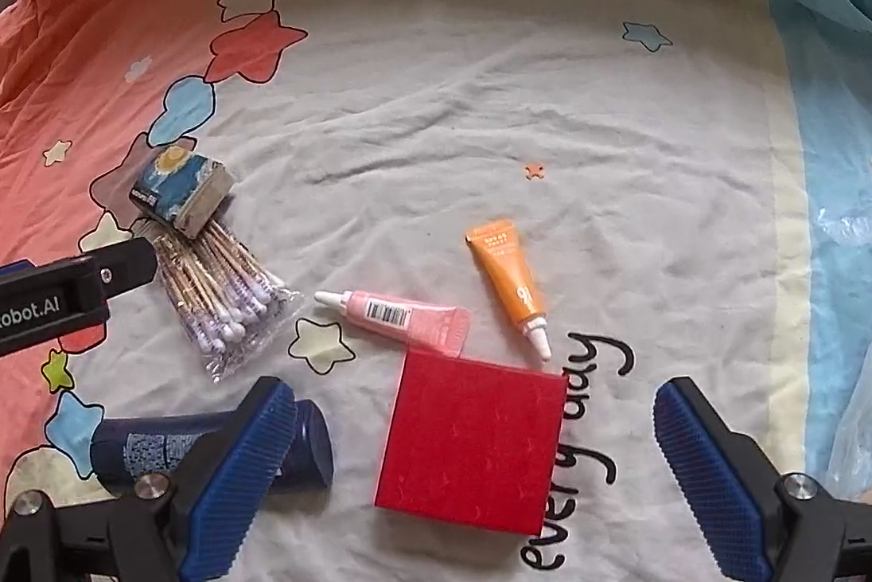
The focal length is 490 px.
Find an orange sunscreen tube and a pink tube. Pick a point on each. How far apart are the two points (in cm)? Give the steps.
Orange sunscreen tube: pixel (495, 244), depth ≈ 24.3 cm
Pink tube: pixel (415, 323), depth ≈ 22.8 cm
Offset in the image plane ≈ 5.3 cm
Depth offset = 24.3 − 22.8 = 1.5 cm
Total distance = √(offset in the image plane² + depth offset²) = √(5.3² + 1.5²) = 5.5 cm
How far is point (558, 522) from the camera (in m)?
0.195
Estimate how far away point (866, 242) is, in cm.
23.5
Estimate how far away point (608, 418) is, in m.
0.212
